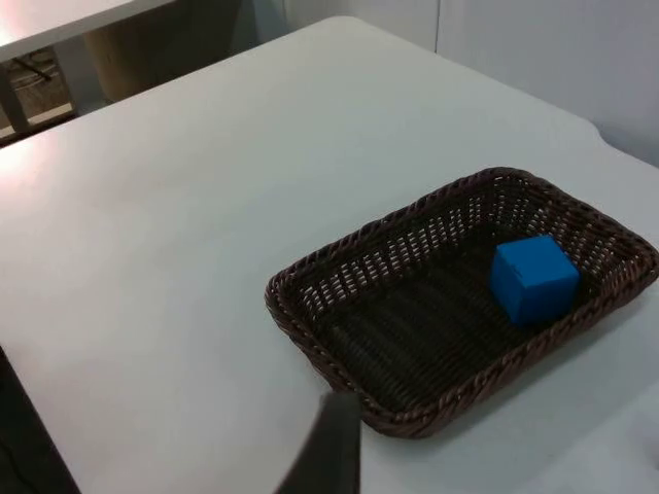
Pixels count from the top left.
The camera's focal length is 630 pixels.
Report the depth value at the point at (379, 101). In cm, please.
84.9
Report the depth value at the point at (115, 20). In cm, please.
101.5
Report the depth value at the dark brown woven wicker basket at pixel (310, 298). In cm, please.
54.6
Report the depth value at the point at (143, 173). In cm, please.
75.4
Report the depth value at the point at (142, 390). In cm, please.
52.8
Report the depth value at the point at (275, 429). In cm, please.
49.4
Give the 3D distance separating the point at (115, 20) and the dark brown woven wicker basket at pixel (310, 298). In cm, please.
71.0
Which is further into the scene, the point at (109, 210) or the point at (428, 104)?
point at (428, 104)
